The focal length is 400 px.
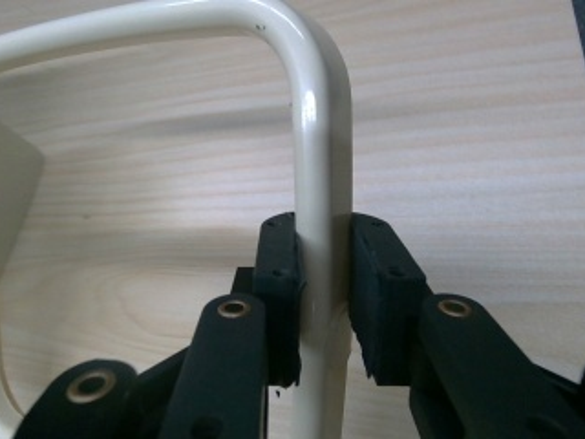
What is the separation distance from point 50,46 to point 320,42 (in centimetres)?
10.4

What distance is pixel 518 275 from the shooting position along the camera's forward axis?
0.147 meters

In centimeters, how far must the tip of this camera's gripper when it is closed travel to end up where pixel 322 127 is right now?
3.6

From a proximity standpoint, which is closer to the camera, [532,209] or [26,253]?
[532,209]

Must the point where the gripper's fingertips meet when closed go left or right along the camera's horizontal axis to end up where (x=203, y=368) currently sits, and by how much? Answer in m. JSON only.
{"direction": "left", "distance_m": 0.020}

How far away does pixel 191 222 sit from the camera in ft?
0.659

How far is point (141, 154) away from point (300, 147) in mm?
166

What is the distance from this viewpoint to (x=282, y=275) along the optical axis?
7.7 cm

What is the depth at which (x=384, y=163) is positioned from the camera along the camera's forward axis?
181 millimetres

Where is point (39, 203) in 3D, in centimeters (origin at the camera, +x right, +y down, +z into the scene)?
(-15.7, -1.0, 24.2)

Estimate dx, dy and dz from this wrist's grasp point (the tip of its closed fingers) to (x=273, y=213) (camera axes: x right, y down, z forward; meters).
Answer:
(-0.017, -0.012, 0.076)

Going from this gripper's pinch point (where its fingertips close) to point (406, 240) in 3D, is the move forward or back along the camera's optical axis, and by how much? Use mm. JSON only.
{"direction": "forward", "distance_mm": 52}

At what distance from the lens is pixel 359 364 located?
0.492 feet

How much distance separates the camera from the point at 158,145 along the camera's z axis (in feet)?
0.753

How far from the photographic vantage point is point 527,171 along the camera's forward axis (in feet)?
0.526

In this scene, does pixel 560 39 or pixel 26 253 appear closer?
pixel 560 39

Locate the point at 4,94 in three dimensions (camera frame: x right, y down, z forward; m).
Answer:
(-0.226, -0.098, 0.305)

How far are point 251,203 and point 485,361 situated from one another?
0.147 m

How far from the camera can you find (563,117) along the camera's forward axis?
0.538 feet

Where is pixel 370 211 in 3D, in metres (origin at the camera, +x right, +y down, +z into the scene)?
(0.034, -0.004, 0.175)

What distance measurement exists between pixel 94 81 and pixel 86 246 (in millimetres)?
128

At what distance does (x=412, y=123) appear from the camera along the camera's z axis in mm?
185

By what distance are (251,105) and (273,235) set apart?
0.470 feet

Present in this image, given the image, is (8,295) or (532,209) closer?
(532,209)

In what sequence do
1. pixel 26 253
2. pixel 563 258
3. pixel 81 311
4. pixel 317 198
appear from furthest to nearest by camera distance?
1. pixel 26 253
2. pixel 81 311
3. pixel 563 258
4. pixel 317 198

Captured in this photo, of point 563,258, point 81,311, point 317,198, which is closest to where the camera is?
point 317,198
